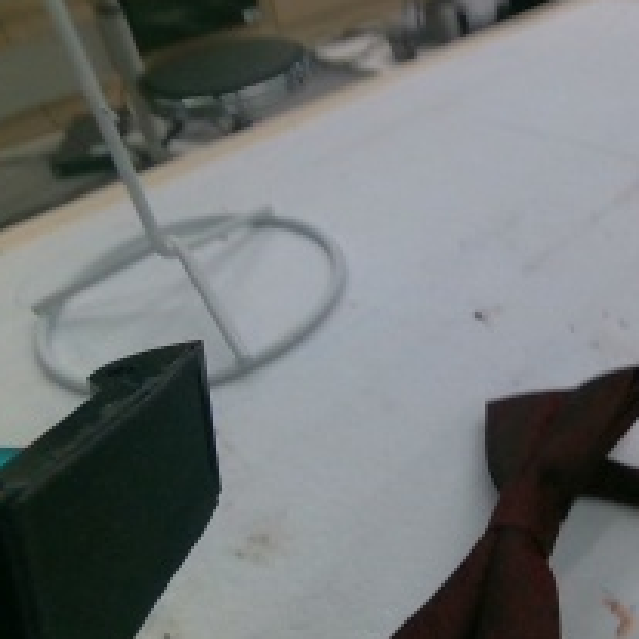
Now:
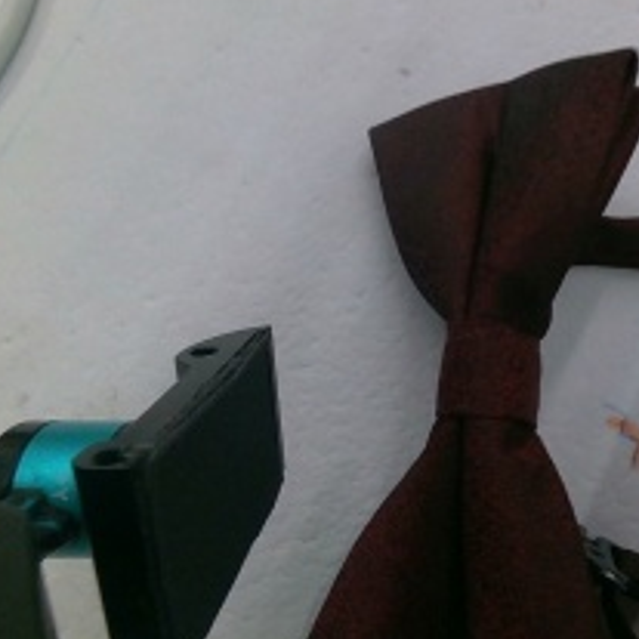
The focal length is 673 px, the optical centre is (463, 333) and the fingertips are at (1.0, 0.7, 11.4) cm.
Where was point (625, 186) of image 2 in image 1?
out of view
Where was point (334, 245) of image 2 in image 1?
[448, 461]
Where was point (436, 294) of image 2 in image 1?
[502, 473]
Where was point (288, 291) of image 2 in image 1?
[410, 481]
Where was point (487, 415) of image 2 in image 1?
[516, 528]
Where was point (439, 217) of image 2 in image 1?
[514, 438]
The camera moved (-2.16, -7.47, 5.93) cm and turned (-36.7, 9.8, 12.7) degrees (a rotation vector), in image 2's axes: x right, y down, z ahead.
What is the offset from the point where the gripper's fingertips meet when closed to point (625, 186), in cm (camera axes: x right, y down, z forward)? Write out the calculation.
Match in image 1: out of view, so can't triangulate
Depth ≈ 14.3 cm
Right of the camera = (x - centre x) * depth / focal length = (625 - 463) * 14.3 / 673 = 3.4 cm
Down from the camera = (y - centre y) * depth / focal length = (186 - 333) * 14.3 / 673 = -3.1 cm
From the fingertips = (right, down, depth) - fingertips = (3.4, -3.1, 14.3) - (1.0, 0.7, 11.4) = (2.4, -3.8, 2.9) cm
Would the fingertips close on that exact spot? no
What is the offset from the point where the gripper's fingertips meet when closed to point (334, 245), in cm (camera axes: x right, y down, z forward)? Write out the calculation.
Match in image 1: (448, 461)
Lens distortion: small
With the camera's turn undone = (448, 461) rotated by (36.7, -9.8, -12.7) degrees = (300, 22)
Shift in y = 22 - 245 = -223 px
Pixels from centre = 22 - 333 = -311 px
Depth = (focal length * move down - pixels from centre * move ahead) / shift = (673 * (-7.47) - (-311) * 5.93) / (-223) = (-5027.31 - (-1844.23)) / (-223) = -3183.08 / (-223) = 14.3 cm
Right of the camera = (x - centre x) * depth / focal length = (334 - 463) * 14.3 / 673 = -2.7 cm
Down from the camera = (y - centre y) * depth / focal length = (245 - 333) * 14.3 / 673 = -1.9 cm
From the fingertips = (right, down, depth) - fingertips = (-2.7, -1.9, 14.3) - (1.0, 0.7, 11.4) = (-3.7, -2.6, 2.9) cm
Would the fingertips close on that exact spot? no
